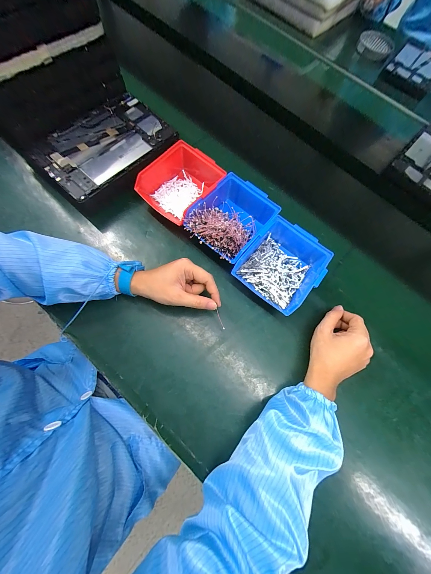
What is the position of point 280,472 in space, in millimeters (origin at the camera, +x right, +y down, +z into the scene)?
(78, 223, 261)

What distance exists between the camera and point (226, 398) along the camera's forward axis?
0.350 meters

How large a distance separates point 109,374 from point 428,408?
53.9cm

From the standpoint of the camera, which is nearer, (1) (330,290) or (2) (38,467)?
(2) (38,467)

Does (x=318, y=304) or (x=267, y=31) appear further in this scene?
(x=267, y=31)

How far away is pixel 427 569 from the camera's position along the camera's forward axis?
300 mm

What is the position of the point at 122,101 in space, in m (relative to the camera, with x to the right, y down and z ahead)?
(-0.187, -0.373, 0.438)

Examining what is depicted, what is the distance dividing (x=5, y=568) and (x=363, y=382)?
467mm

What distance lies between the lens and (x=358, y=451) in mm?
341

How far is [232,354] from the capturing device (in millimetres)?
369

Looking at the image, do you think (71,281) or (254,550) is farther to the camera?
(71,281)

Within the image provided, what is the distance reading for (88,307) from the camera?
1.226 ft

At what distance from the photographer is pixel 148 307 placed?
1.255ft

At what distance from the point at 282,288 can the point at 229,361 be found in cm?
15.7

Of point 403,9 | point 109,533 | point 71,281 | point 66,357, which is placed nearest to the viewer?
point 71,281

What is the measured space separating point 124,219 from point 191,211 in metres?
0.152

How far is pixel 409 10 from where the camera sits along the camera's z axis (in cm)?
79.8

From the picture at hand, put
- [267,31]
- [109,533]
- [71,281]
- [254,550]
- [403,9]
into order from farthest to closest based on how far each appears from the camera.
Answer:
[403,9] → [267,31] → [109,533] → [71,281] → [254,550]

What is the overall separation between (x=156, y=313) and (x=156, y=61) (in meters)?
0.931

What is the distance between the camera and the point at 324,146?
1.915ft

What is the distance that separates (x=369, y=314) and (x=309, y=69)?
94.4cm

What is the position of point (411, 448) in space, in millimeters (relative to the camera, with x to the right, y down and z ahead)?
(317, 261, 351)

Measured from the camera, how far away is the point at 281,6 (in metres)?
0.645
